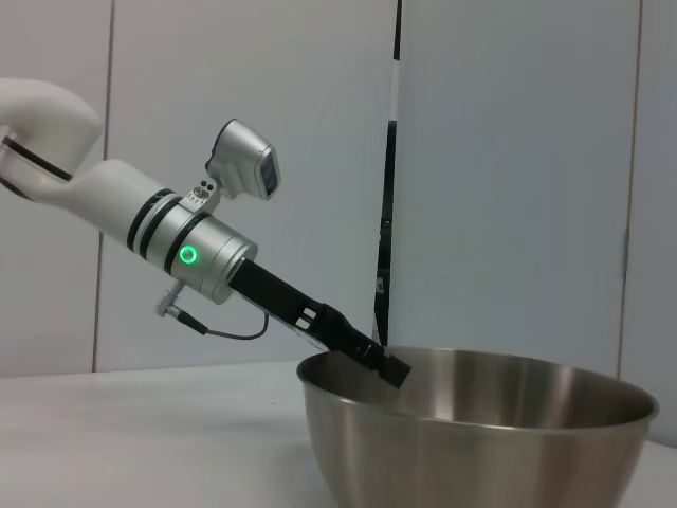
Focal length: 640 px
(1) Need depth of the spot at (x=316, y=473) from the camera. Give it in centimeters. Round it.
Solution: 48
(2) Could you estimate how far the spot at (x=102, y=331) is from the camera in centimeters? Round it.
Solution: 77
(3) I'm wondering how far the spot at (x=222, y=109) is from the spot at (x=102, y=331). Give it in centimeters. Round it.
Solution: 32
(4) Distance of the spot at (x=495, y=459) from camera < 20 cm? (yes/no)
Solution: no
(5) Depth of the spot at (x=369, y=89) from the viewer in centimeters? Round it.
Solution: 95
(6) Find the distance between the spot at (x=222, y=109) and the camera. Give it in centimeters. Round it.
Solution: 83
